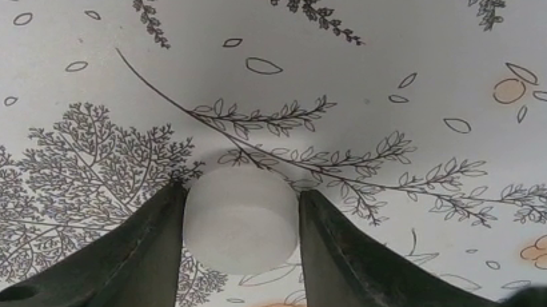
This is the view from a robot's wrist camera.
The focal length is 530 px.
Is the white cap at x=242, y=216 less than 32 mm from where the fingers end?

yes

